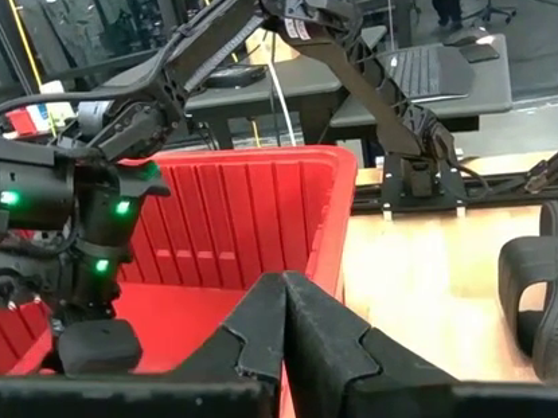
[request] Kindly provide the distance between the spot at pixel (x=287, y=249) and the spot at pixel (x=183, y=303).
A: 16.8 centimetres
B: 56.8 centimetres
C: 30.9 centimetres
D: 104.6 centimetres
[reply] A: 16.8 centimetres
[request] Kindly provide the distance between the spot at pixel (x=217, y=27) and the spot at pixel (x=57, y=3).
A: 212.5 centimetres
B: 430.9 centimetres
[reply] B: 430.9 centimetres
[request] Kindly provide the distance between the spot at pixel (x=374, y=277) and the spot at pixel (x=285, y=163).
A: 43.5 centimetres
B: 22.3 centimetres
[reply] B: 22.3 centimetres
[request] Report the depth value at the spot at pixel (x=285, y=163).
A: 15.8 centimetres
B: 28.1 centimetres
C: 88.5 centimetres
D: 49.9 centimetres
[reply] D: 49.9 centimetres
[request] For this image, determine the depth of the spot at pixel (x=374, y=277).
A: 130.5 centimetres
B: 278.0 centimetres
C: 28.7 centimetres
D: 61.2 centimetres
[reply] D: 61.2 centimetres
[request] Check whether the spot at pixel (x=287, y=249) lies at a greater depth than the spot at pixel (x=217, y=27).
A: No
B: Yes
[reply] B: Yes
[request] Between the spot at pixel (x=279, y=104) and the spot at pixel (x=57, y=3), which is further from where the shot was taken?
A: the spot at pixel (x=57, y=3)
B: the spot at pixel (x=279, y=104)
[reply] A: the spot at pixel (x=57, y=3)
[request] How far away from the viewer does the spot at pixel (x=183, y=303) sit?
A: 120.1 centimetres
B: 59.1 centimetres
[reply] B: 59.1 centimetres
